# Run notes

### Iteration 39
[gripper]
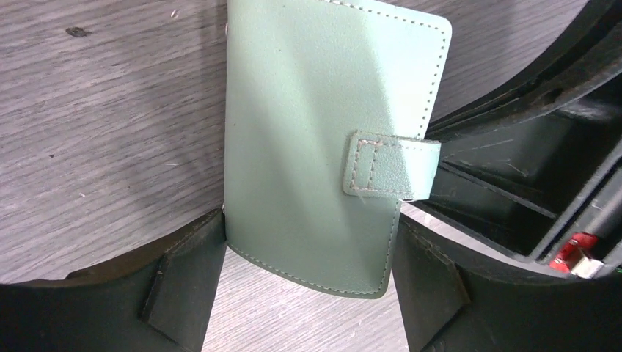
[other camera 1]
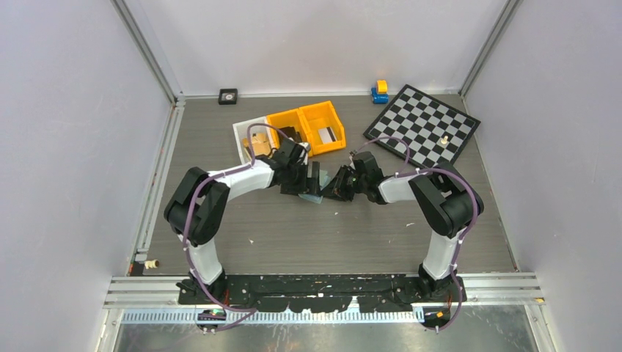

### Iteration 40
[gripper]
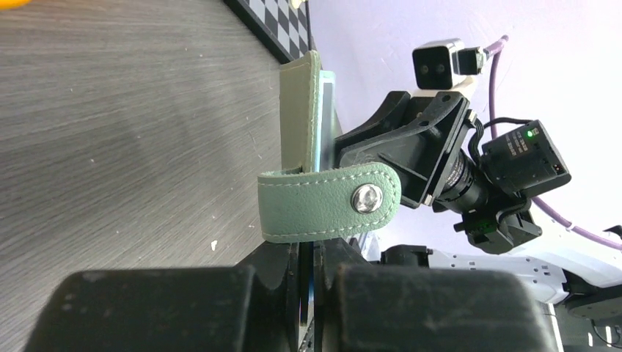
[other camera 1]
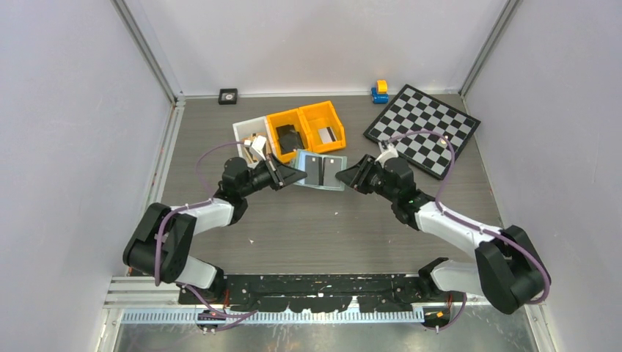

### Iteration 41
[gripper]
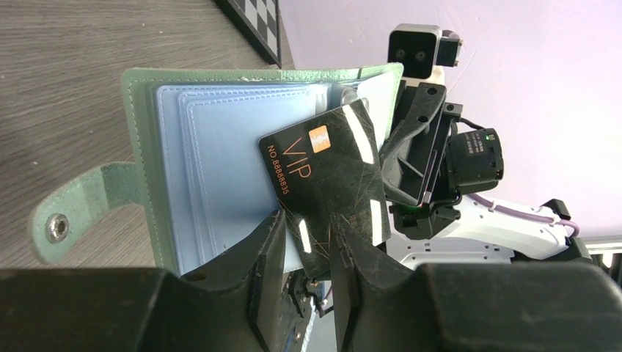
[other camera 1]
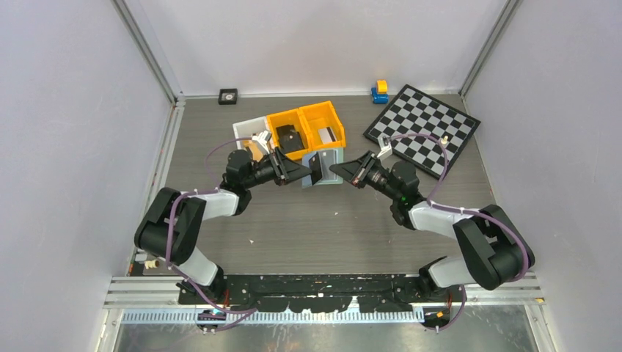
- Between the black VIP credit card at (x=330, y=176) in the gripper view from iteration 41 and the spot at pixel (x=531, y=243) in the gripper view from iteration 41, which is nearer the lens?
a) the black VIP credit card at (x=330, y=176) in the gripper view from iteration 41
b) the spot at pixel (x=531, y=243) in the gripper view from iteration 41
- a
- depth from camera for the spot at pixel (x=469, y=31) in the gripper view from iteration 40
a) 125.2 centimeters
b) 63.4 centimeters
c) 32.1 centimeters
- b
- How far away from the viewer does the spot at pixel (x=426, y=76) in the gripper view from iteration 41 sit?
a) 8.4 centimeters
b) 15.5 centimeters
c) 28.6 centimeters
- c
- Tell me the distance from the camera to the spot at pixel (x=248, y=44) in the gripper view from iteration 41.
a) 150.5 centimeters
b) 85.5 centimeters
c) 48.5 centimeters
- c
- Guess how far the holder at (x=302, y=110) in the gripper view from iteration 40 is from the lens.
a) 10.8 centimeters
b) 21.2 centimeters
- a
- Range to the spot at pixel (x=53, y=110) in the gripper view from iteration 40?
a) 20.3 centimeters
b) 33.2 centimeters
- a
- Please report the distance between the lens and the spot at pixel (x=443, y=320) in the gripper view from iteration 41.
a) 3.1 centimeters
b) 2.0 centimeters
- a
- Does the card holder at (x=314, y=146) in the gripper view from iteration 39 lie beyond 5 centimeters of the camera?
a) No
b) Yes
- b
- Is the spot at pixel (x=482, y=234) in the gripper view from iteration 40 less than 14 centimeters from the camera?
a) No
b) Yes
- a
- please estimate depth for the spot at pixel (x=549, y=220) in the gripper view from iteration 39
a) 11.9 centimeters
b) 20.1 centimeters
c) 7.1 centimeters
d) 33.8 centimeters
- a
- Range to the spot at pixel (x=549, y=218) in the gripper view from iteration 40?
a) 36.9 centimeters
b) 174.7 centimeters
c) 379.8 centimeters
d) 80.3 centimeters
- a
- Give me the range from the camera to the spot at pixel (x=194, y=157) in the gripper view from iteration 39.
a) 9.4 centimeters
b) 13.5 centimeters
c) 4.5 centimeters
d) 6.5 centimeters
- b
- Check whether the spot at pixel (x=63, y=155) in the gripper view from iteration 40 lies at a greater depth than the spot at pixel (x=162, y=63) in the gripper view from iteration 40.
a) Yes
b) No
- b
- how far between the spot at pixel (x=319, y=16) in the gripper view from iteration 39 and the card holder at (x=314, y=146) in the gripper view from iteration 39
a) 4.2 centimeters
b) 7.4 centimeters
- a
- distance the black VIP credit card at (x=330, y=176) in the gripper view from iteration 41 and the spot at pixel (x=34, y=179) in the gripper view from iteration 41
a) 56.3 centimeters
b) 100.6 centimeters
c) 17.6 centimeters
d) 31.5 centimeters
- c
